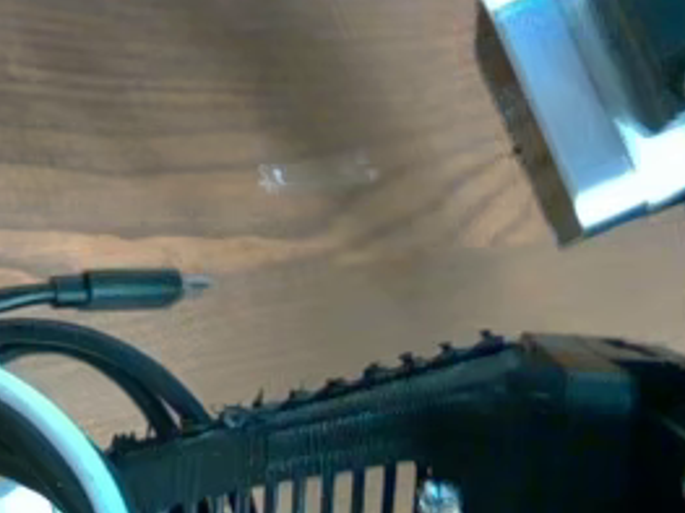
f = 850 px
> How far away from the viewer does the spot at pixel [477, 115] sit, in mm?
About 546 mm from the camera.
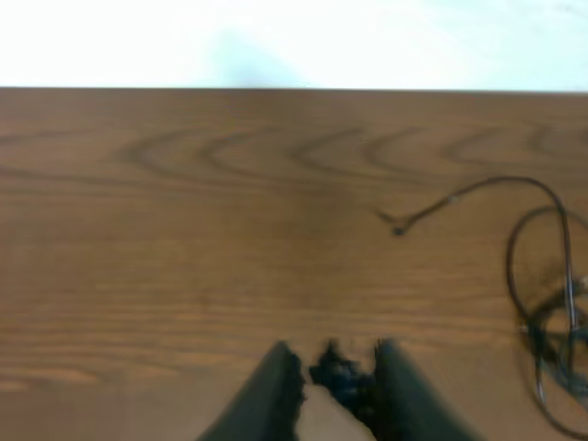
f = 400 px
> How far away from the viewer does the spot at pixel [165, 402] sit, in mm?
About 390 mm from the camera.
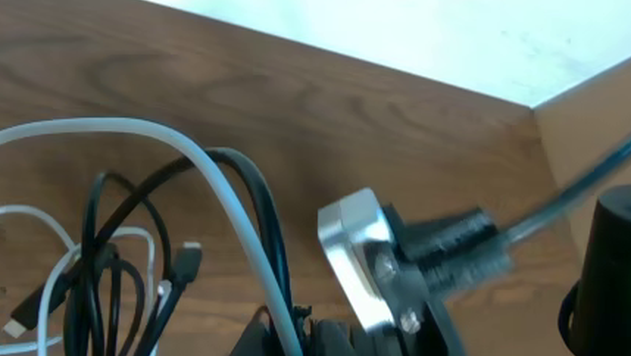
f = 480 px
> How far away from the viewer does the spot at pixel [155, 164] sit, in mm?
About 450 mm from the camera.
